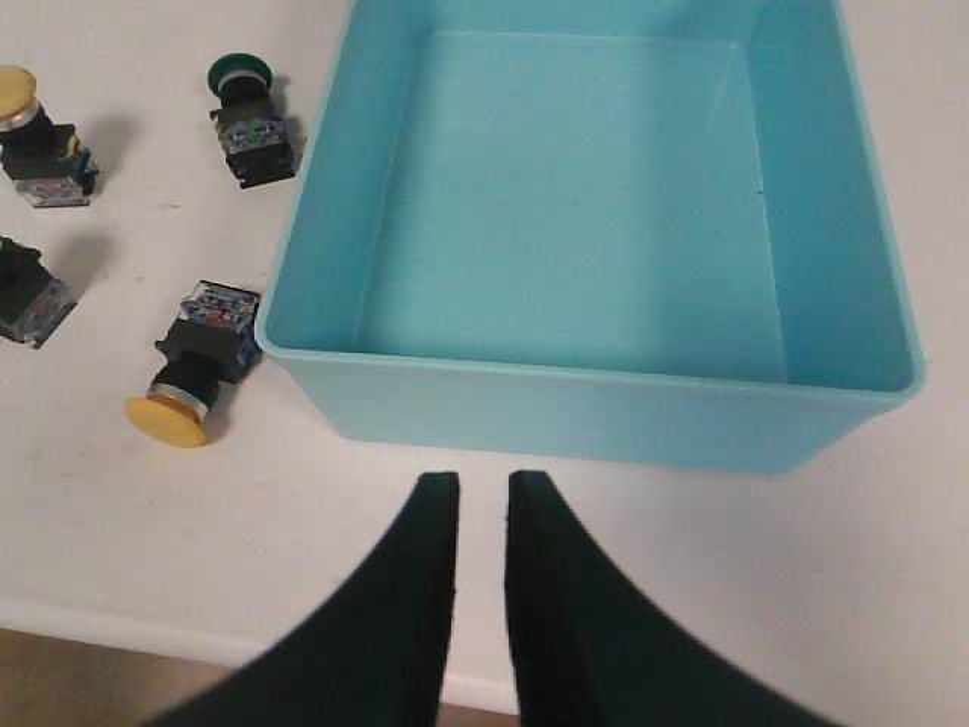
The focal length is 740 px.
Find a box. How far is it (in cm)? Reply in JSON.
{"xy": [591, 230], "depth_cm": 41.2}
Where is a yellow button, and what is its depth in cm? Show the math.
Location: (167, 423)
Edge pixels: (126, 402), (204, 441)
Size in the image = sqrt((204 - 126)**2 + (441 - 402)**2) = 87 px
Actual size ~ 3.8 cm
Distance = focal length * actual size / size in the image = 740 * 3.8 / 87 = 32.3 cm
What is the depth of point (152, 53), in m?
0.50
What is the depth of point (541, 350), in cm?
37.5
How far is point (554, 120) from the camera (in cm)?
45.3
